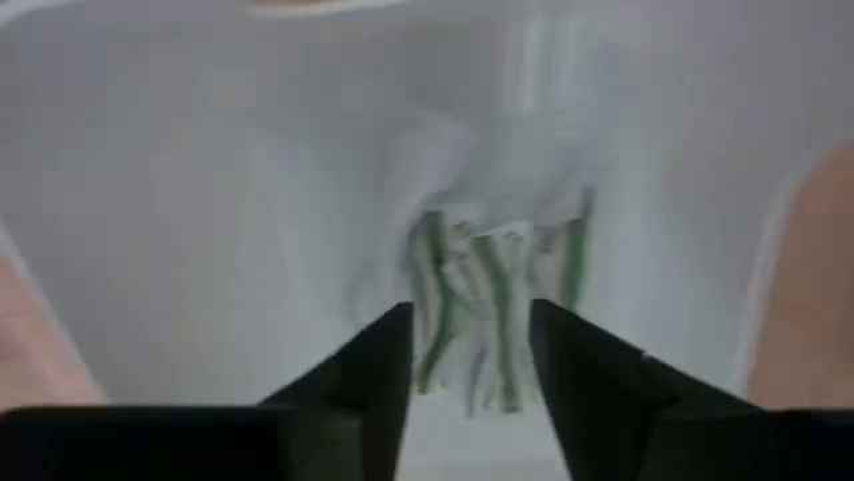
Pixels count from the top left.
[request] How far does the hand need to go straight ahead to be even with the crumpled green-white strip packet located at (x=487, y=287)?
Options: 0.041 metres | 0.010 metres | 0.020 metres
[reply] 0.041 metres
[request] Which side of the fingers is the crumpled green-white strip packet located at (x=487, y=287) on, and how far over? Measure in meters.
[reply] Right 0.010 metres
